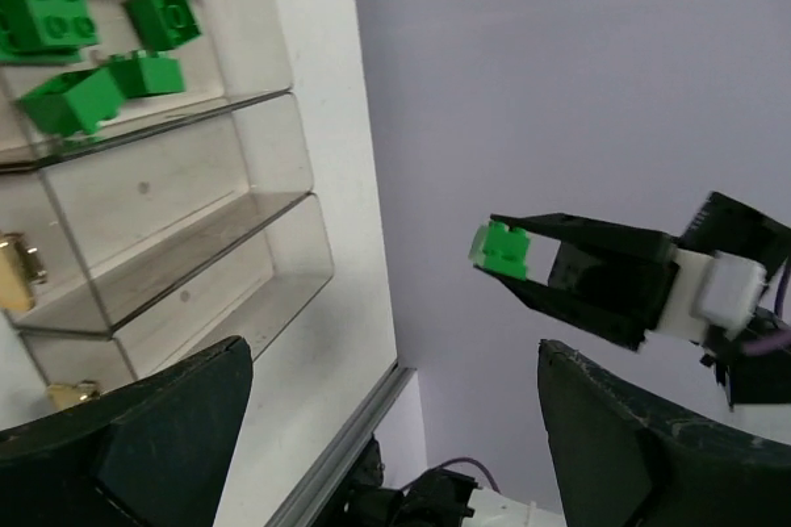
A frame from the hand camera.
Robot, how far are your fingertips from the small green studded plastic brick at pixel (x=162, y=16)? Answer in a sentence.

The Euclidean distance from the gripper fingertips to the small green studded plastic brick at pixel (x=162, y=16) is 29.7 cm.

